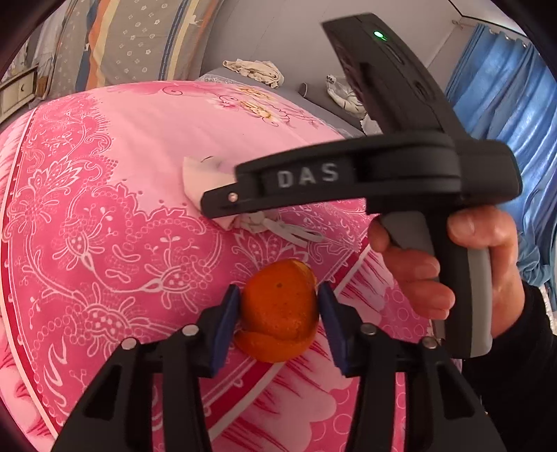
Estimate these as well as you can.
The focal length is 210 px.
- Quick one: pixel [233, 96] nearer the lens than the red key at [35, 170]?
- red key not found
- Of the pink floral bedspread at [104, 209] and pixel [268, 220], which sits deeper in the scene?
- pixel [268, 220]
